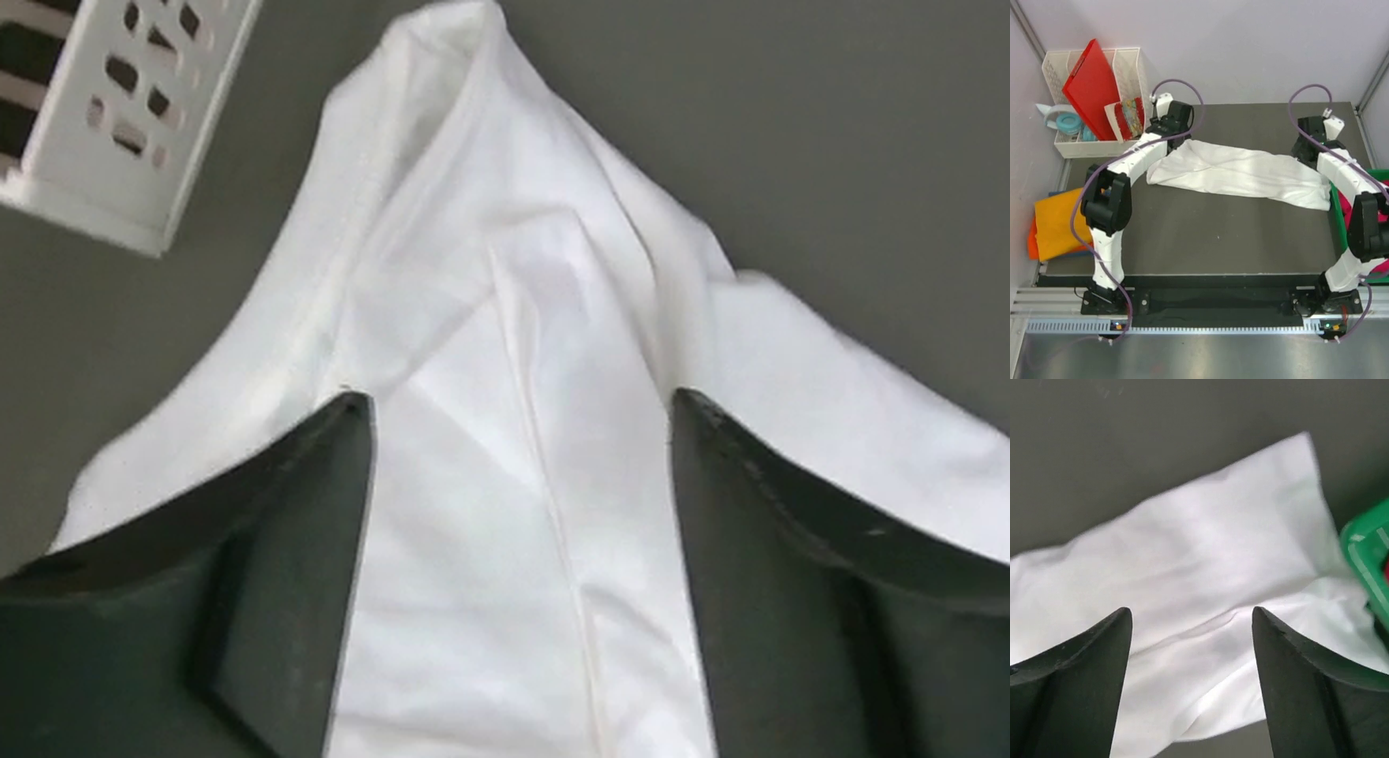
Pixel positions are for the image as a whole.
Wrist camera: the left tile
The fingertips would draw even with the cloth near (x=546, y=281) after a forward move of 8.8 cm.
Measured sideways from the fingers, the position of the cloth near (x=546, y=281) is 0.8 cm right.
